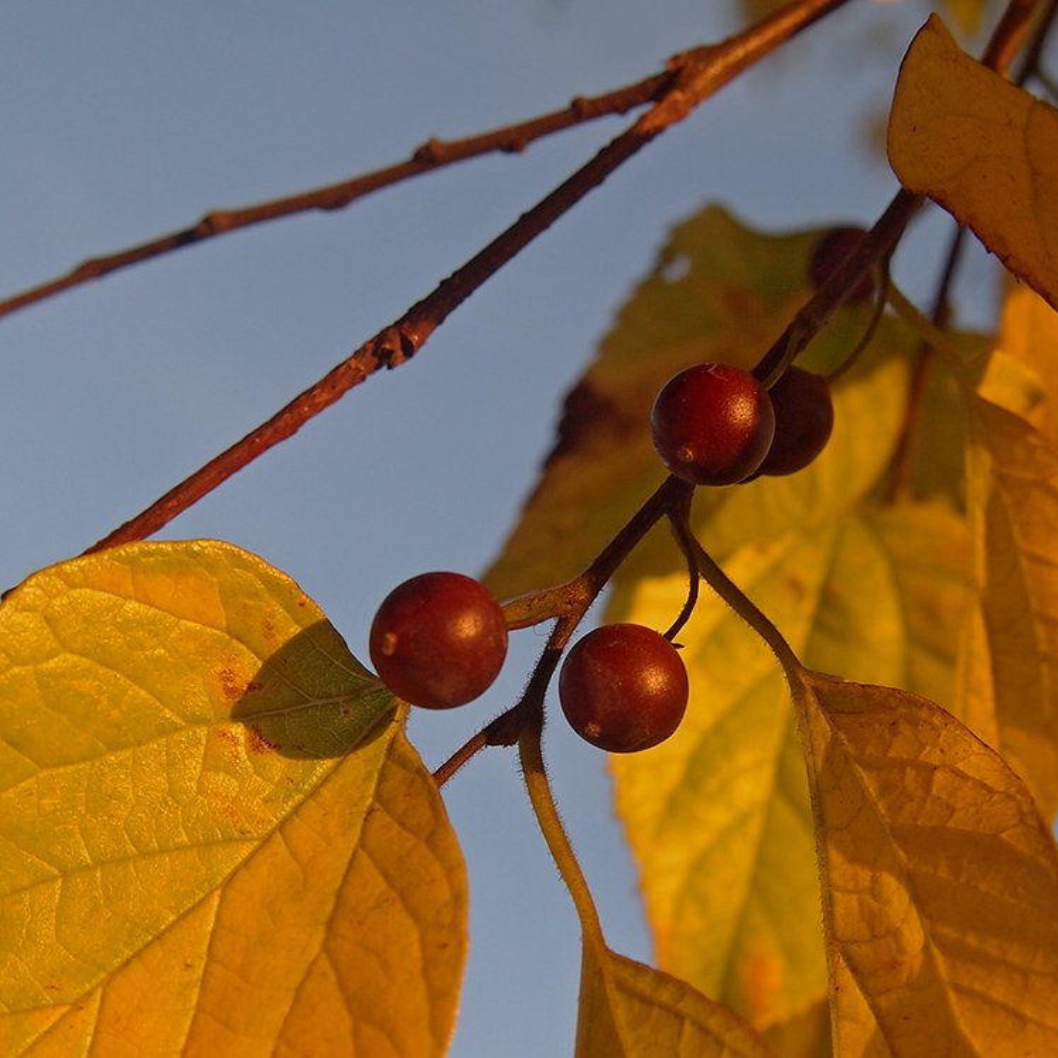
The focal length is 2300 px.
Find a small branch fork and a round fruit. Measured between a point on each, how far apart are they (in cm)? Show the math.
Small branch fork: at (661, 505), depth ≈ 16.8 cm
Round fruit: at (439, 640), depth ≈ 15.1 cm
Gap across the image ≈ 1.7 cm
Depth gap = 16.8 − 15.1 = 1.7 cm
Straight-line distance = √(gap across the image² + depth gap²) = √(1.7² + 1.7²) = 2.4 cm
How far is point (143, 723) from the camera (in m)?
0.153
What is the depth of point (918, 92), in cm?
14.8
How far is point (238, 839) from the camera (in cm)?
15.5
